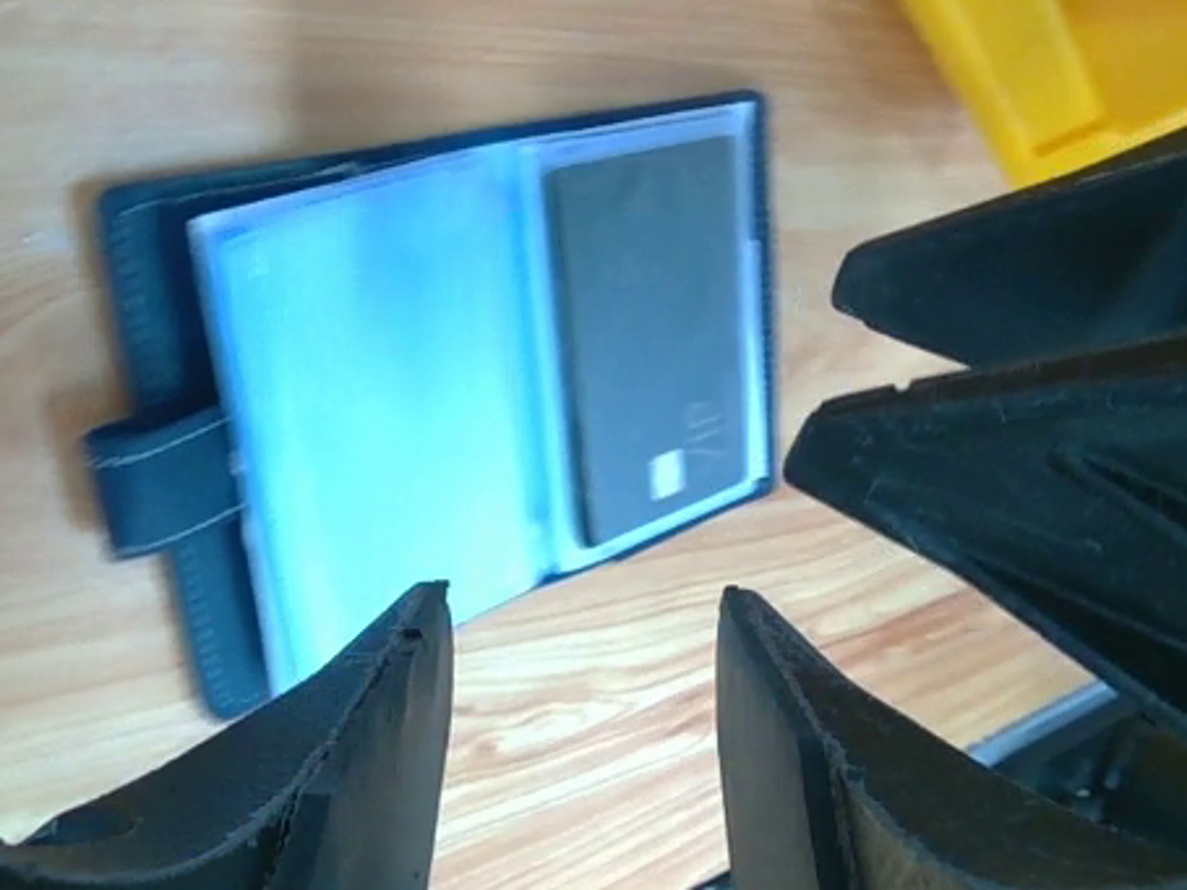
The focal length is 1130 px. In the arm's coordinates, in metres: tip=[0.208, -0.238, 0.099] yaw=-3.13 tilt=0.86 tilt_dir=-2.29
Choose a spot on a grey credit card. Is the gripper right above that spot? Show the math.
Grey credit card: pixel (643, 207)
Spot straight below the gripper: (321, 469)
Offset right in the picture ≈ 0.078 m
Offset up in the picture ≈ 0.045 m
Picture right, in the arm's axes = (cos(yaw), sin(yaw)) = (cos(-3.13), sin(-3.13)) = (-1.000, -0.012)
Picture up, in the arm's axes = (-sin(yaw), cos(yaw)) = (0.012, -1.000)
Move = offset right × picture right + offset up × picture up = 0.078 × (-1.000, -0.012) + 0.045 × (0.012, -1.000) = (-0.077, -0.046) m
New position = tip + move = (0.208, -0.238) + (-0.077, -0.046) = (0.131, -0.284) m
Distance to move = √((-0.077)² + (-0.046)²) = 0.090 m
Lined up (within 0.02 m)? 0.090 ≥ 0.02, so no
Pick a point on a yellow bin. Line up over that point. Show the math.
Yellow bin: pixel (1096, 43)
Spot straight below the gripper: (321, 469)
Offset right in the picture ≈ 0.213 m
Offset up in the picture ≈ 0.086 m
Picture right, in the arm's axes = (cos(yaw), sin(yaw)) = (cos(-3.13), sin(-3.13)) = (-1.000, -0.012)
Picture up, in the arm's axes = (-sin(yaw), cos(yaw)) = (0.012, -1.000)
Move = offset right × picture right + offset up × picture up = 0.213 × (-1.000, -0.012) + 0.086 × (0.012, -1.000) = (-0.212, -0.089) m
New position = tip + move = (0.208, -0.238) + (-0.212, -0.089) = (-0.004, -0.327) m
Distance to move = √((-0.212)² + (-0.089)²) = 0.230 m
Lined up before moving (within 0.02 m)? 0.230 ≥ 0.02, so no
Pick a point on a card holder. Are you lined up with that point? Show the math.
Card holder: pixel (499, 272)
Spot straight below the gripper: (321, 469)
Offset right in the picture ≈ 0.042 m
Offset up in the picture ≈ 0.033 m
Picture right, in the arm's axes = (cos(yaw), sin(yaw)) = (cos(-3.13), sin(-3.13)) = (-1.000, -0.012)
Picture up, in the arm's axes = (-sin(yaw), cos(yaw)) = (0.012, -1.000)
Move = offset right × picture right + offset up × picture up = 0.042 × (-1.000, -0.012) + 0.033 × (0.012, -1.000) = (-0.042, -0.034) m
New position = tip + move = (0.208, -0.238) + (-0.042, -0.034) = (0.166, -0.272) m
Distance to move = √((-0.042)² + (-0.034)²) = 0.054 m
Lined up (within 0.02 m)? 0.054 ≥ 0.02, so no
